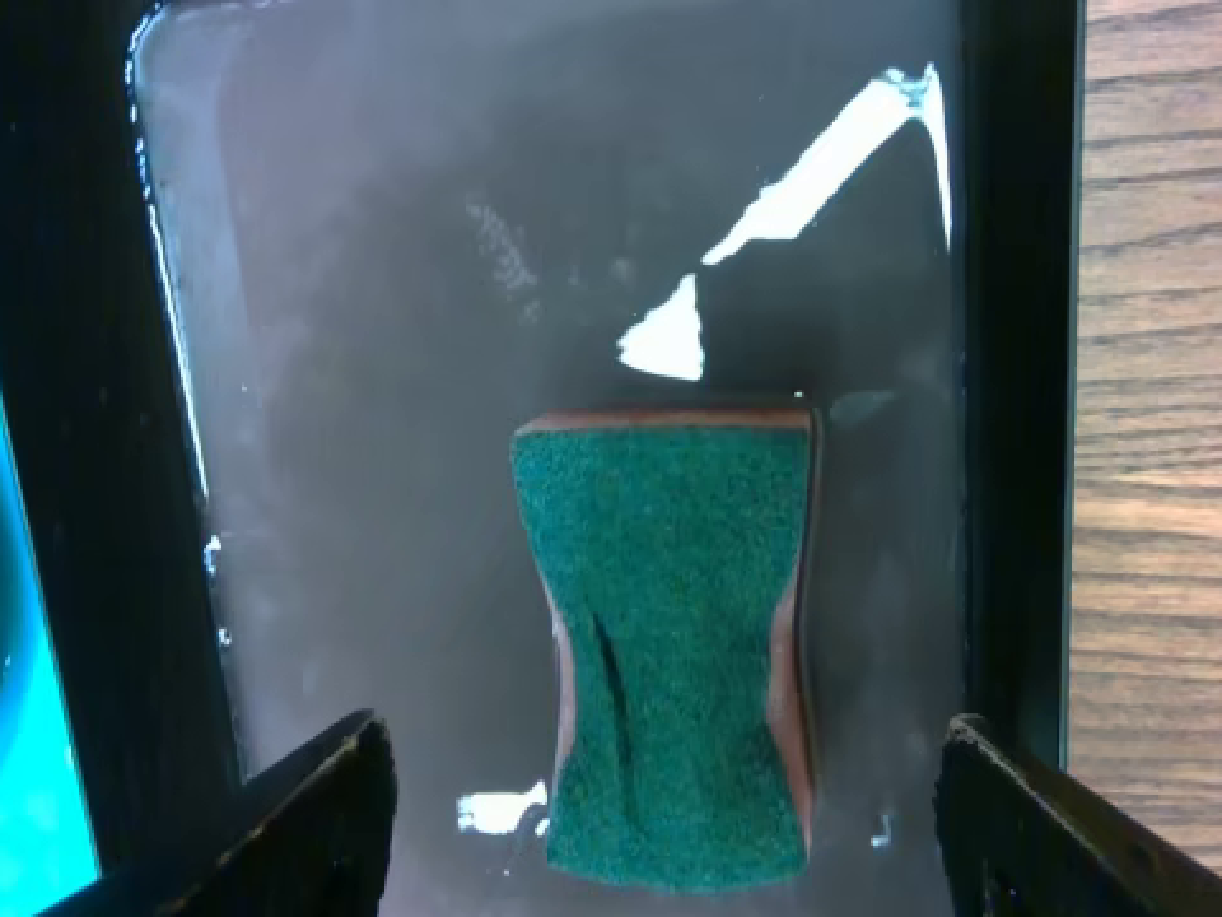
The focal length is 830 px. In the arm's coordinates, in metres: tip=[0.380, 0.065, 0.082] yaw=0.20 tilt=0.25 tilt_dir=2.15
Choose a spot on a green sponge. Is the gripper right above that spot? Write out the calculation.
Green sponge: pixel (660, 495)
Going straight down, the gripper lands at: (693, 586)
Gap right in the picture: about -0.006 m
Gap up in the picture: about 0.017 m
Picture right, in the arm's axes = (cos(yaw), sin(yaw)) = (cos(0.20), sin(0.20)) = (0.980, 0.199)
Picture up, in the arm's axes = (-sin(yaw), cos(yaw)) = (-0.199, 0.980)
Move = gap right * picture right + gap up * picture up = -0.006 * (0.980, 0.199) + 0.017 * (-0.199, 0.980) = (-0.009, 0.015) m
Goal = tip + move = (0.380, 0.065) + (-0.009, 0.015) = (0.371, 0.080) m
Distance to move = sqrt((-0.009)^2 + 0.015^2) = 0.017 m
Lined up (within 0.02 m)? 0.017 < 0.02, so yes
